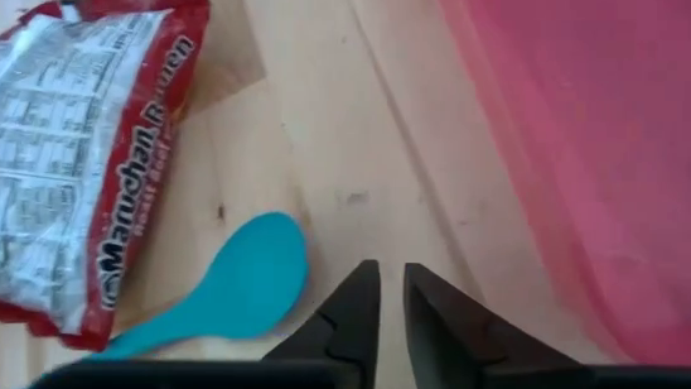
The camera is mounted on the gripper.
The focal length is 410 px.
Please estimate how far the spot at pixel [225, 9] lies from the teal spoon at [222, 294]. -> ~13.1 cm
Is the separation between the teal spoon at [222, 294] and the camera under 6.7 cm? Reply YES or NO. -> NO
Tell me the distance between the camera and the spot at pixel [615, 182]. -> ~11.7 cm
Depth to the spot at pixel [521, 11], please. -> ~14.3 cm
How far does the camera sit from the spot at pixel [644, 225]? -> ~11.1 cm
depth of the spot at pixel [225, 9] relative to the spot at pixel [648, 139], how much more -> ~7.5 cm
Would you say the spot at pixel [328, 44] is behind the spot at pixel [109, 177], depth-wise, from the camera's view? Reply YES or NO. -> YES
